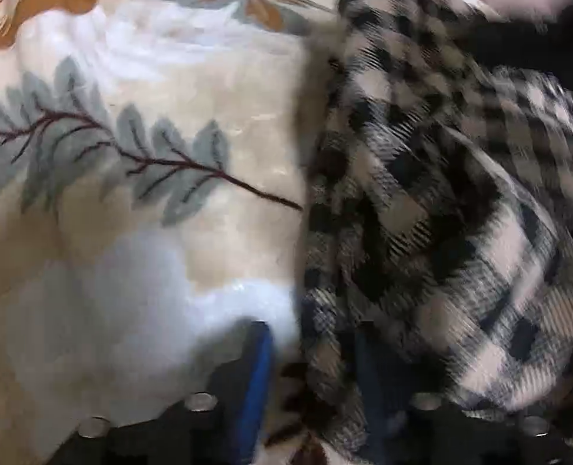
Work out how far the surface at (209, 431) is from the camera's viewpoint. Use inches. Approximately 2.9 in.
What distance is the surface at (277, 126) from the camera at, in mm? 179 mm.
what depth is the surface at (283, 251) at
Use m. I'd say 0.151 m.
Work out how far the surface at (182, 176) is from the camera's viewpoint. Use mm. The surface at (182, 176) sits about 152 mm away.
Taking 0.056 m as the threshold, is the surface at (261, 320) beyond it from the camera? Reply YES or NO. YES
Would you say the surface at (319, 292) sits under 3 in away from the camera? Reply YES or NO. NO
